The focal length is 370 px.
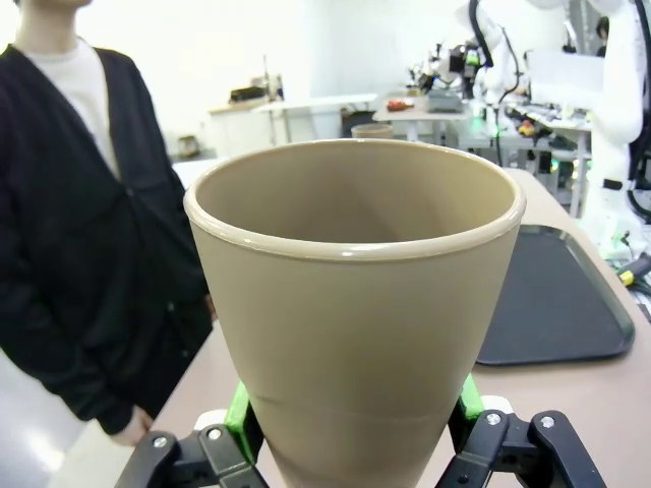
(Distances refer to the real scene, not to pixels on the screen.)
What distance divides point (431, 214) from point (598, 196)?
90.4cm

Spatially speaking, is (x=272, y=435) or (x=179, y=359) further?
(x=179, y=359)

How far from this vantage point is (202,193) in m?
0.088

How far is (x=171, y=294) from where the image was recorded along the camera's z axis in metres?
0.595

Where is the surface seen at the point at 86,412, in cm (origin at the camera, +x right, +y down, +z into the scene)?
(-37.2, 25.3, 45.1)

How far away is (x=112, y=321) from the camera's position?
0.499m

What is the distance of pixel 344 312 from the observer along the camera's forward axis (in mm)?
61

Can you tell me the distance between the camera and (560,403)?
0.295 metres

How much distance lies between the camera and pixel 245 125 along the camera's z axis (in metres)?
4.192

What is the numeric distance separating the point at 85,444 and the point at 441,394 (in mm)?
1762

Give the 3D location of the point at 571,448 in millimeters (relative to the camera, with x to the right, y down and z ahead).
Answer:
(64, 52, 71)

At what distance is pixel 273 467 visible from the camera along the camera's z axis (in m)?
0.287

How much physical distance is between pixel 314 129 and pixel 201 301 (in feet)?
11.341

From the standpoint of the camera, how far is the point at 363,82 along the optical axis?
461.9 centimetres

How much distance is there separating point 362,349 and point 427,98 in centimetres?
233.5

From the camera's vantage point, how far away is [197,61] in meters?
4.517

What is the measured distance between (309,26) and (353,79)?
1.204m

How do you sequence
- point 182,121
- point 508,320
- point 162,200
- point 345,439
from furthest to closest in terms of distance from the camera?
point 182,121 > point 162,200 > point 508,320 > point 345,439

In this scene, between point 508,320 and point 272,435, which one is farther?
point 508,320

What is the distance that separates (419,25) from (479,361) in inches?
192.19

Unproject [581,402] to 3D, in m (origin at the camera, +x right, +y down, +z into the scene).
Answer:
(0.259, 0.155, 0.289)

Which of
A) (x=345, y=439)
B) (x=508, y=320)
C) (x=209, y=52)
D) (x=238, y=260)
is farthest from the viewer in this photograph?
(x=209, y=52)

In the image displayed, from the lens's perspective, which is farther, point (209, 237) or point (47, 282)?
point (47, 282)
